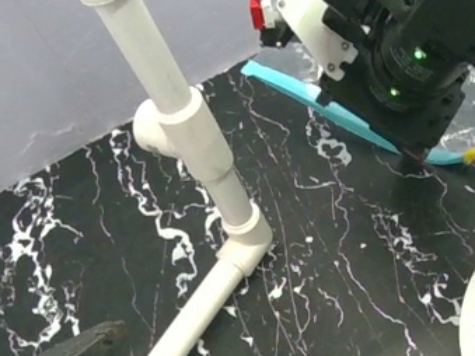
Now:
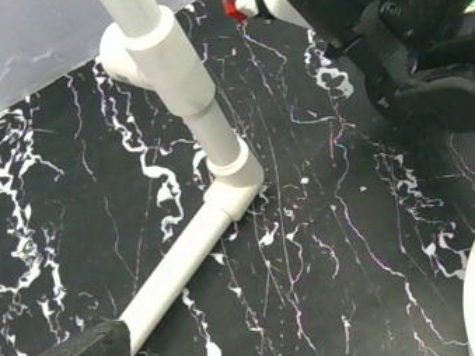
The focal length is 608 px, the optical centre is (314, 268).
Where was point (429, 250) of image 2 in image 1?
[425, 299]
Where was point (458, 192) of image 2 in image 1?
[449, 247]
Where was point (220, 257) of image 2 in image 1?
[232, 309]
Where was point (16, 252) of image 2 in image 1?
[37, 309]
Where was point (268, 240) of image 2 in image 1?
[277, 293]
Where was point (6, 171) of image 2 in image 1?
[27, 234]
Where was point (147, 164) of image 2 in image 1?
[162, 227]
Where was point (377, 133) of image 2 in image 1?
[374, 196]
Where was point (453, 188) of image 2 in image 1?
[444, 244]
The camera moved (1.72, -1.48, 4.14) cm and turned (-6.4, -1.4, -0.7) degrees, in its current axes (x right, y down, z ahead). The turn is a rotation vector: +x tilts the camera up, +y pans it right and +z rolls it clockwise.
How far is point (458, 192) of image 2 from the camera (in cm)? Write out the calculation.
In image 1: (449, 247)
Lens distortion: small
Corrected for the turn = (449, 247) rotated by (6.4, 1.4, 0.7) degrees = (467, 180)
Disparity in y = 180 - 192 = -12 px
Pixels from centre = 180 - 268 = -88 px
Depth = (focal length · move down - pixels from centre · move ahead) / disparity = (608 · (-1.48) - (-88) · 4.14) / (-12) = (-899.84 - (-364.32)) / (-12) = -535.52 / (-12) = 44.6 cm
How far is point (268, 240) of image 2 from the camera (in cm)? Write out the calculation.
In image 1: (277, 293)
Lens distortion: small
Corrected for the turn = (277, 293) rotated by (6.4, 1.4, 0.7) degrees = (292, 225)
Disparity in x = 292 - 268 = 24 px
Pixels from centre = 292 - 314 = -22 px
Depth = (focal length · move right - pixels from centre · move ahead) / disparity = (608 · 1.72 - (-22) · 4.14) / 24 = (1045.76 - (-91.08)) / 24 = 1136.84 / 24 = 47.4 cm
